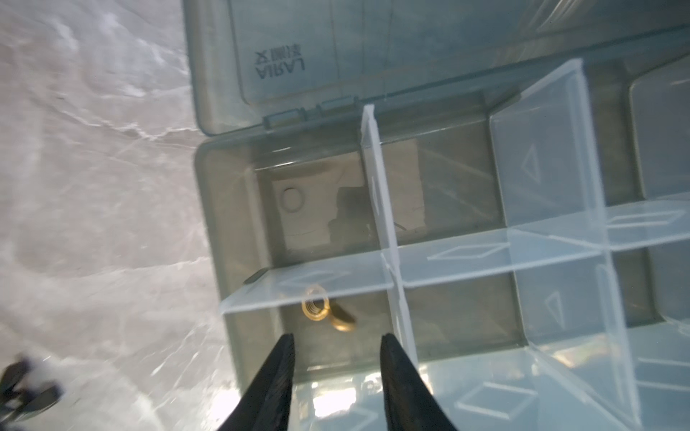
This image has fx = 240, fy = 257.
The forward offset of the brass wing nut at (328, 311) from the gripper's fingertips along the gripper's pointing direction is 4 cm.
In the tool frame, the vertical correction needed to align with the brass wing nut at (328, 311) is 3 cm down.
